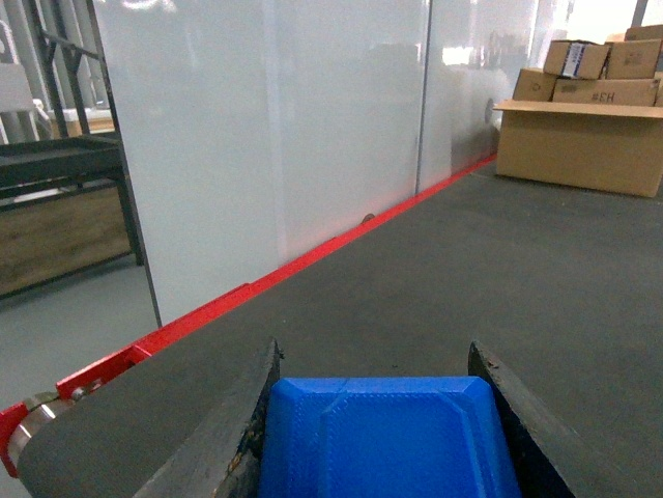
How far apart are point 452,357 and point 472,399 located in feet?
1.684

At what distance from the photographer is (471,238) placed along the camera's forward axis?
936mm

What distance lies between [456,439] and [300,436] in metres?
0.026

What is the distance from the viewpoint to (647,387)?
19.78 inches

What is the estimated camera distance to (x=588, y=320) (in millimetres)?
634

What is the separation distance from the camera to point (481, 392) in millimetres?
75

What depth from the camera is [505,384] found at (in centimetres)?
8.0

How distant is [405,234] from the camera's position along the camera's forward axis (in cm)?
95.0

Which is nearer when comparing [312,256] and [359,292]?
[359,292]

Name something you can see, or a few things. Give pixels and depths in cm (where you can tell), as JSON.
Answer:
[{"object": "white wall", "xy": [258, 126]}, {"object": "red strip", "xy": [258, 286], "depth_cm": 74.6}]

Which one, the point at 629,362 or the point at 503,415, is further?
the point at 629,362

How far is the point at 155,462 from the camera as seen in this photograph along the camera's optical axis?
0.418 metres

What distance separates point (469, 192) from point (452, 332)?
0.762 meters

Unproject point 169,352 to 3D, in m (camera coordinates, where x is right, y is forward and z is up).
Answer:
(-0.228, 0.569, -0.126)

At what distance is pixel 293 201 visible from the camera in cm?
82.0

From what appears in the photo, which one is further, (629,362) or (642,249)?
(642,249)

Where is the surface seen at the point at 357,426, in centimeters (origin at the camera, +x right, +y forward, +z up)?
(0.4, 6.9, -2.8)

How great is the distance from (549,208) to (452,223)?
0.321 metres
